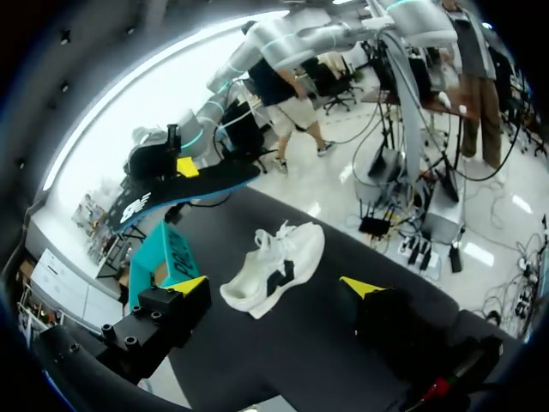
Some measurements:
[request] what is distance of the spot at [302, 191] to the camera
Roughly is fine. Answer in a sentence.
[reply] The range from the camera to the spot at [302, 191] is 1.8 m.
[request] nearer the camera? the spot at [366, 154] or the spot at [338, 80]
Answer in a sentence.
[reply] Between the spot at [366, 154] and the spot at [338, 80], the lens is nearest to the spot at [366, 154].
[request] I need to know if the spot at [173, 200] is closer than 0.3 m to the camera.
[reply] Yes.
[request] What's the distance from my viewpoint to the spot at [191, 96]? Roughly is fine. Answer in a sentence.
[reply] The spot at [191, 96] sits 2.5 m from the camera.
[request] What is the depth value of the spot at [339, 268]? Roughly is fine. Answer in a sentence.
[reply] From where the picture was taken, the spot at [339, 268] is about 0.4 m away.
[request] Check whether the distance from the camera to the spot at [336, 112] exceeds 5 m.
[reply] No.
